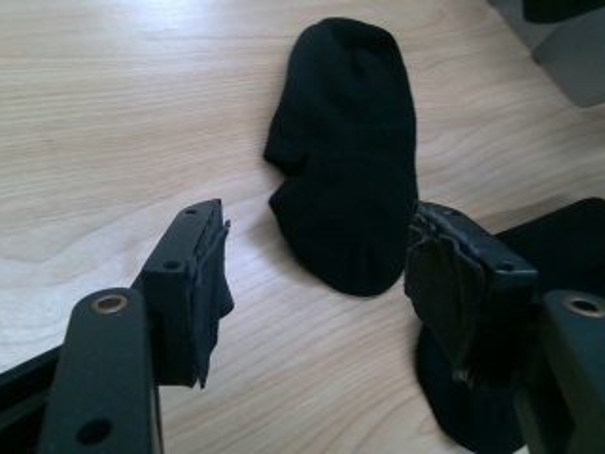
Is pixel [95, 301] nearer the camera than pixel [244, 339], or is it the reverse?
=> Of pixel [95, 301] and pixel [244, 339], the shallower in depth is pixel [95, 301].
Pixel [244, 339] is how far from pixel [237, 201], in mm? No need to be exact.
=> From pixel [237, 201] to pixel [244, 339] it is 62 mm.
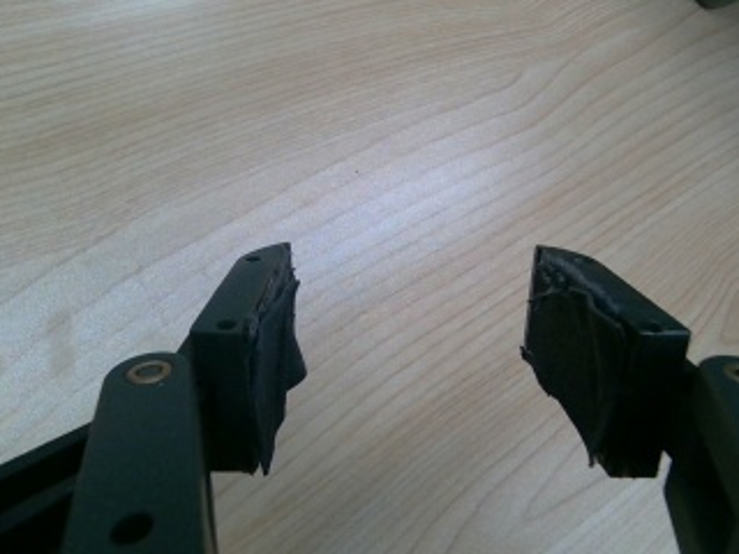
Is pixel [125, 372] nearer the camera than pixel [326, 497], or is it the reverse?
=> Of pixel [125, 372] and pixel [326, 497], the shallower in depth is pixel [125, 372].
Pixel [125, 372] is how far from pixel [195, 349], in mm? No need to be exact.
=> From pixel [195, 349] to pixel [125, 372] it is 10 mm.
